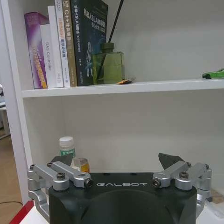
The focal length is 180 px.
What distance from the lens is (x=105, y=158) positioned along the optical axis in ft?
2.40

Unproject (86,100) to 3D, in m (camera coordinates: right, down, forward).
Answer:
(-0.097, -0.045, 0.695)

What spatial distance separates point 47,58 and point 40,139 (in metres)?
0.24

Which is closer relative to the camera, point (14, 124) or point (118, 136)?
point (118, 136)

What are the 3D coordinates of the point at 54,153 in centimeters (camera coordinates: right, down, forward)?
(-20.1, 14.7, 63.7)

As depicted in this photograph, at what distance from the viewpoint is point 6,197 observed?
1.76 metres

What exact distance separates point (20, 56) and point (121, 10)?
362 mm

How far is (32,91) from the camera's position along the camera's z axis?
46.8cm

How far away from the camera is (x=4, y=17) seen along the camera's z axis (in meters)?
0.44

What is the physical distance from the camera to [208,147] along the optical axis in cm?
65.8

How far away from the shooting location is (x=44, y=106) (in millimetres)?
583

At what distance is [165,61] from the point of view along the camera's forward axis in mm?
624

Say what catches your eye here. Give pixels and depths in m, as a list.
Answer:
- tiny green toy car [222,73]: 0.436 m

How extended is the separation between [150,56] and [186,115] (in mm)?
242

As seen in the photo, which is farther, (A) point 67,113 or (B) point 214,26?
(A) point 67,113

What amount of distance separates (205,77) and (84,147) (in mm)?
497

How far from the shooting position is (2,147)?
312.7cm

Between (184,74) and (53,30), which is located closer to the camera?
(53,30)
